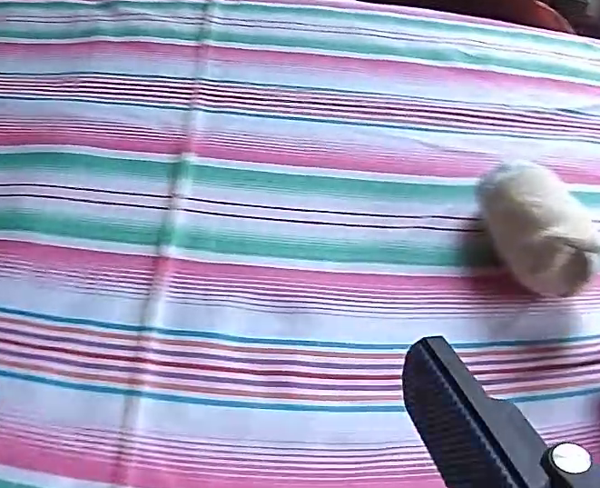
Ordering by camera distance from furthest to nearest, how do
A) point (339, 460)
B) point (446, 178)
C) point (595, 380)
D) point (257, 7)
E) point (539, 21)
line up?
1. point (539, 21)
2. point (257, 7)
3. point (446, 178)
4. point (595, 380)
5. point (339, 460)

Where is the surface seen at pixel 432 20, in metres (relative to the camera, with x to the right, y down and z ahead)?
(0.117, -0.181, 0.432)

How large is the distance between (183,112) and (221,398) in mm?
181

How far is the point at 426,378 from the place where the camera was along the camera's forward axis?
106 mm

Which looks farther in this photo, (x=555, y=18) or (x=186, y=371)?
(x=555, y=18)

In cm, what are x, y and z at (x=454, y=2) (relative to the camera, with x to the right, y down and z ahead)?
(15.3, -22.0, 47.8)

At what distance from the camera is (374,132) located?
1.111 feet

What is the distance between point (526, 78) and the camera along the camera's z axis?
400mm

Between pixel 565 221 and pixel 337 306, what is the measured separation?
122mm

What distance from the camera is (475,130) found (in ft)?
1.16

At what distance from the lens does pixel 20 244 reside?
252mm

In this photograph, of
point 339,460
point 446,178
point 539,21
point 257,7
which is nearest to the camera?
point 339,460

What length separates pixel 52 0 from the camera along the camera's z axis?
0.40 meters

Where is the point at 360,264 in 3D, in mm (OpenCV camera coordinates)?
(30, 11, 277)

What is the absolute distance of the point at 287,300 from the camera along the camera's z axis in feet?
0.84

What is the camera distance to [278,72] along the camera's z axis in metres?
0.36

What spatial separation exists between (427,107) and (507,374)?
0.611 feet

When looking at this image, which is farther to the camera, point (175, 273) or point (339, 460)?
point (175, 273)

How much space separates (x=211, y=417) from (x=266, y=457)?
28 mm

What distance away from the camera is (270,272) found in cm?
26.6

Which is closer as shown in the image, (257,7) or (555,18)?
(257,7)

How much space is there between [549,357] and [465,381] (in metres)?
0.19

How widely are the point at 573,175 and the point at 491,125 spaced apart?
6.6cm
